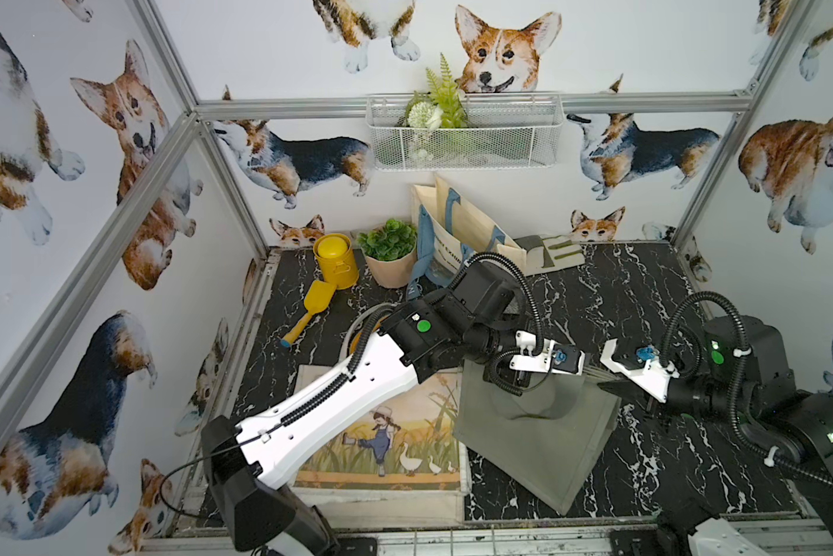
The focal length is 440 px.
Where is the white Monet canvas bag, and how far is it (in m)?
(445, 505), 0.798 m
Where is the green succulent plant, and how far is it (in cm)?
(395, 240), 105.0 cm
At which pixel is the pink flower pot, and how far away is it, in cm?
(393, 274), 109.1 cm
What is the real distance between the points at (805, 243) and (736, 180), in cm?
24.3
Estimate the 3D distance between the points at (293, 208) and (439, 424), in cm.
69.2
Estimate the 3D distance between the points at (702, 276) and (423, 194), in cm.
78.5
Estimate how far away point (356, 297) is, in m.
1.133
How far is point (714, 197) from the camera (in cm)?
111.8
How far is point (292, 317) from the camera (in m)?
1.096
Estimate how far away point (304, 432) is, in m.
0.427
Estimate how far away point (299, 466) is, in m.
0.443
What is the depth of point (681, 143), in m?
1.045
